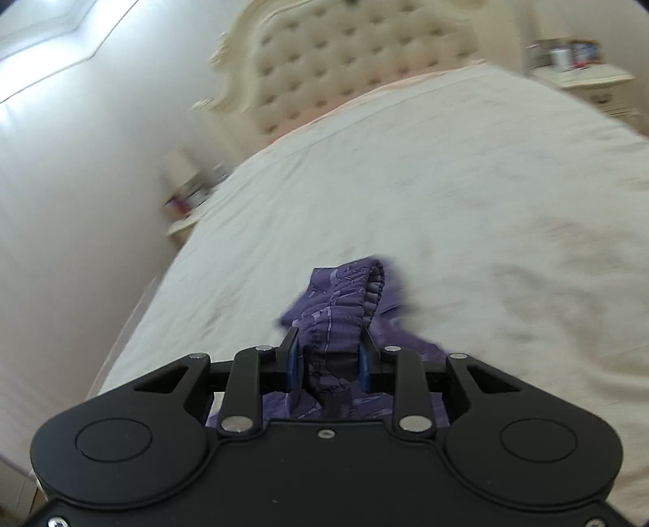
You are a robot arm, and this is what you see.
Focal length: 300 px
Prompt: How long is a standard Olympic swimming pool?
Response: 50 metres

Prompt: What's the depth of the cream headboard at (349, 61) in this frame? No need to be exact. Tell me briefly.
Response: Around 1.19 meters.

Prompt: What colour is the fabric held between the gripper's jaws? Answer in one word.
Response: Purple

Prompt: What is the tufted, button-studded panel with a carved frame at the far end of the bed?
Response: It is the headboard of the bed.

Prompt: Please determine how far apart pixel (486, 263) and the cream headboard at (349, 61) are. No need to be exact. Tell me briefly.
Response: Just about 1.25 meters.

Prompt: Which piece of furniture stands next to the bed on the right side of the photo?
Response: a nightstand

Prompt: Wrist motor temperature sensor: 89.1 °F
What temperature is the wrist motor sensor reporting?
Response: The wrist motor sensor reports 89.1 °F.

